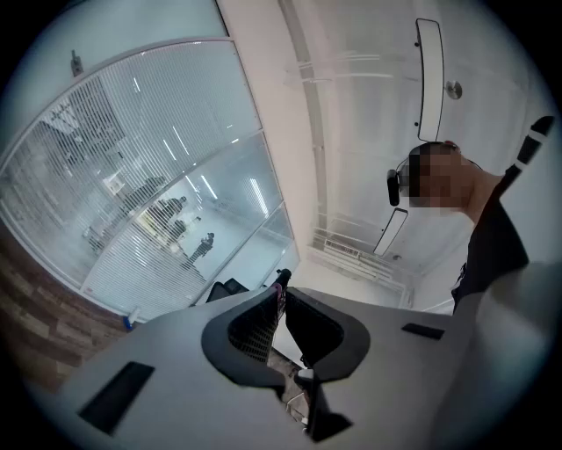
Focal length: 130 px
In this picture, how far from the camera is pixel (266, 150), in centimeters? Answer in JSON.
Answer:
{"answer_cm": 143}
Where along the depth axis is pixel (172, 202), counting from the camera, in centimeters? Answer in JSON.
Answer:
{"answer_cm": 84}
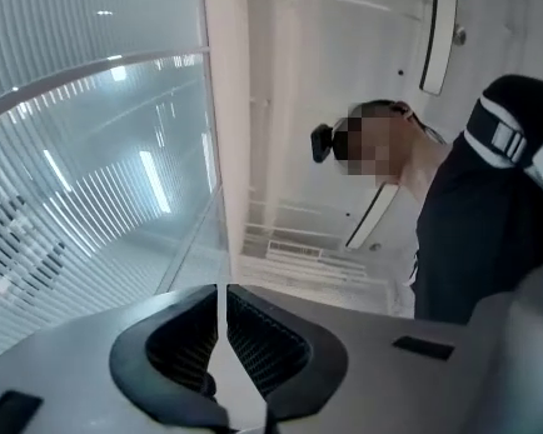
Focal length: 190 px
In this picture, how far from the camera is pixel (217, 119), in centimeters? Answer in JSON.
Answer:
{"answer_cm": 112}
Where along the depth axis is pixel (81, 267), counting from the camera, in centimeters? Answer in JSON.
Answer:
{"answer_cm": 38}
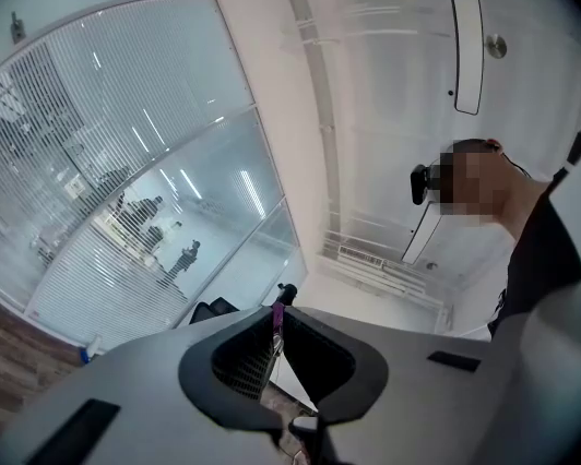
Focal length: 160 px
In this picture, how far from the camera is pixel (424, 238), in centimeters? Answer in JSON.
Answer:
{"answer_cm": 169}
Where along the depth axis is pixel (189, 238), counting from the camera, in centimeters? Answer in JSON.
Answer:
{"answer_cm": 109}
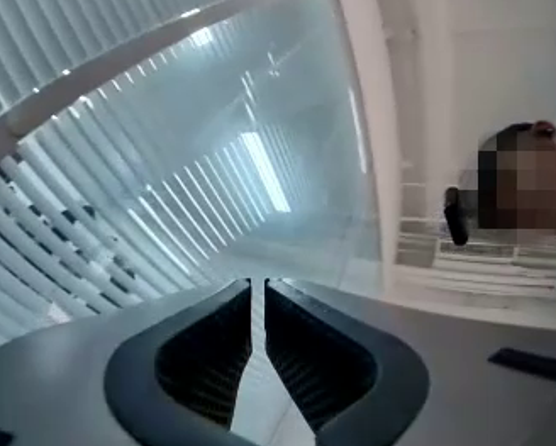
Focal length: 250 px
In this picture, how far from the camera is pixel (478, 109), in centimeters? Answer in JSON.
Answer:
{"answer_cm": 171}
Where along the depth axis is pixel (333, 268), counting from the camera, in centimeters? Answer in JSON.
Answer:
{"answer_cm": 108}
